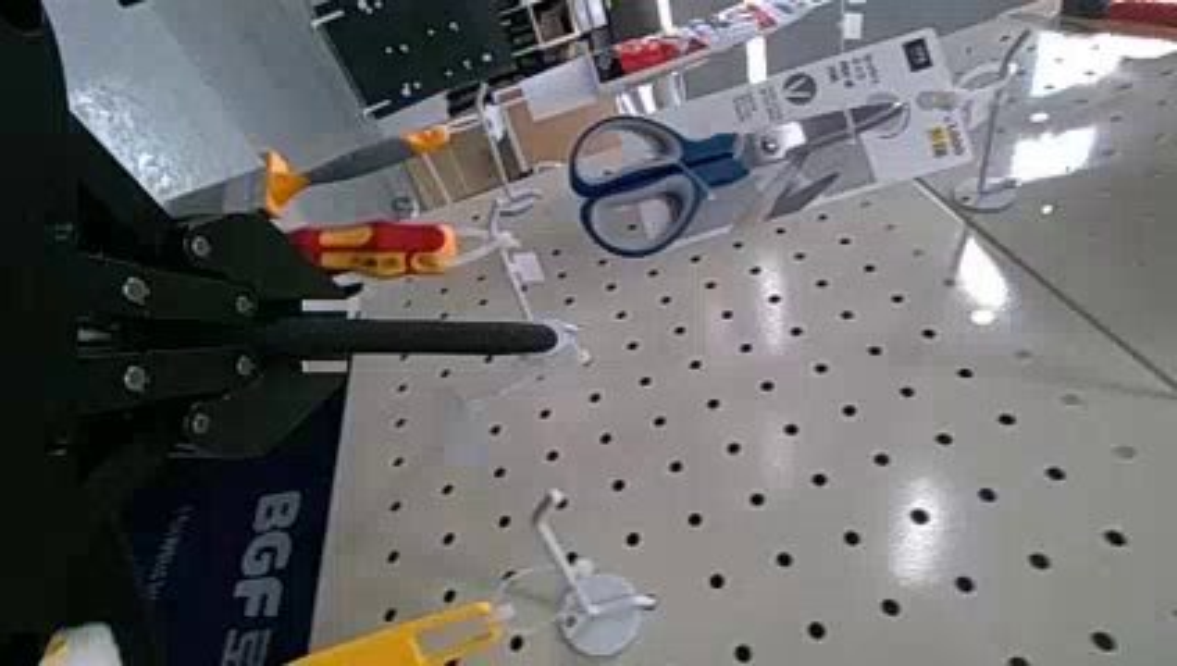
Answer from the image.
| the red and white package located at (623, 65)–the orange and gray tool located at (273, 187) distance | 272 millimetres. |
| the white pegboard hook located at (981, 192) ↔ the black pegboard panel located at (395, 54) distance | 4681 millimetres. |
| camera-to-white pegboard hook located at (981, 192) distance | 361 millimetres. |
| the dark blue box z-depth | 392 millimetres. |
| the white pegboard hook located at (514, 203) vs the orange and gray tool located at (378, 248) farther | The white pegboard hook. |
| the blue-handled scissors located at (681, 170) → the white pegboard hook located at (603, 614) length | 208 millimetres. |
